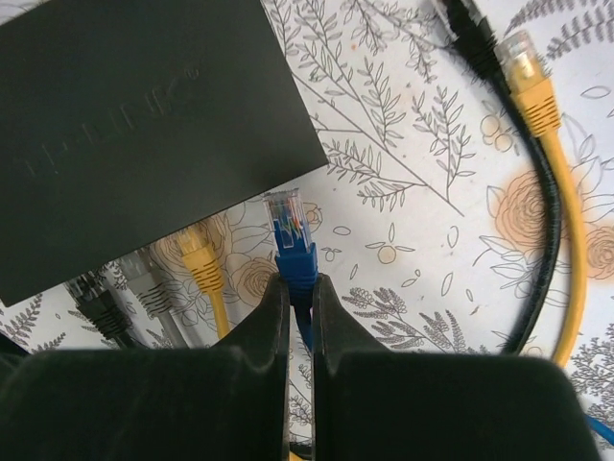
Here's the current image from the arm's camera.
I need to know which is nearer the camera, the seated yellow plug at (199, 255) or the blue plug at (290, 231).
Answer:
blue plug
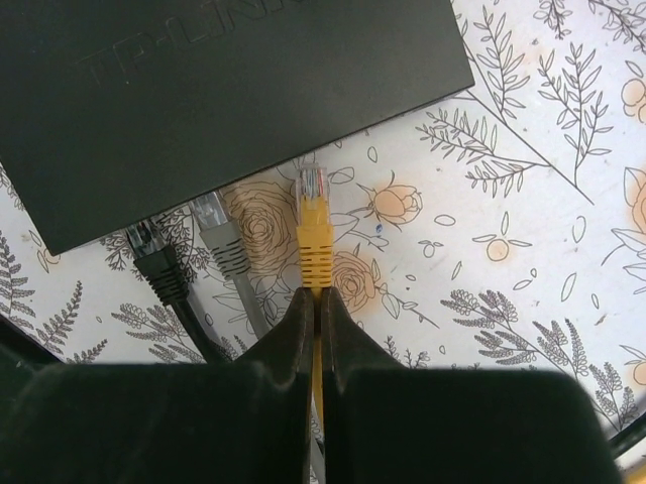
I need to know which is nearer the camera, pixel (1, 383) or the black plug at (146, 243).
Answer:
black plug at (146, 243)
